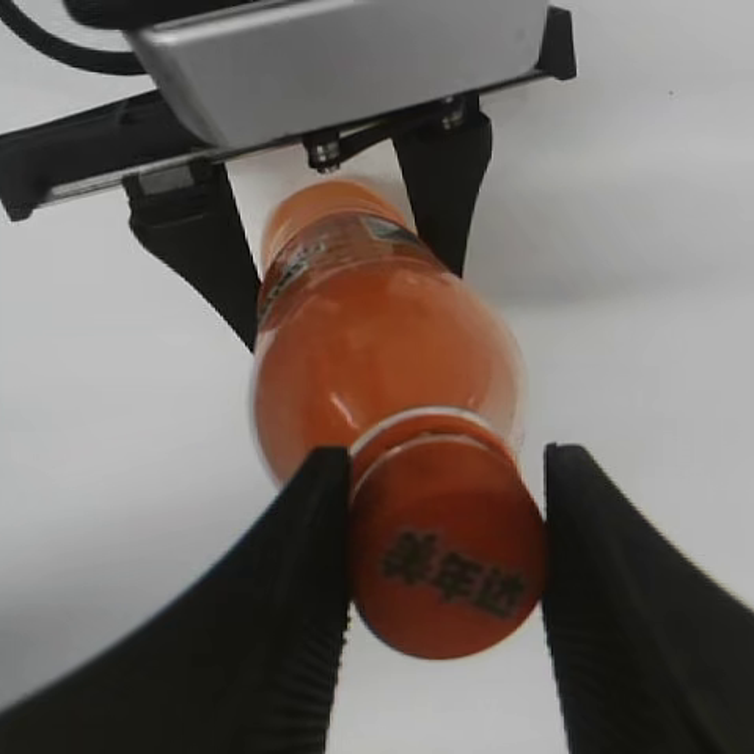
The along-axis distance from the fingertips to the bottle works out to 2.0 centimetres.
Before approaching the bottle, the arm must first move 1.1 centimetres to the left and 1.7 centimetres up.
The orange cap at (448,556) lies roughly 2.1 centimetres from the fingertips.
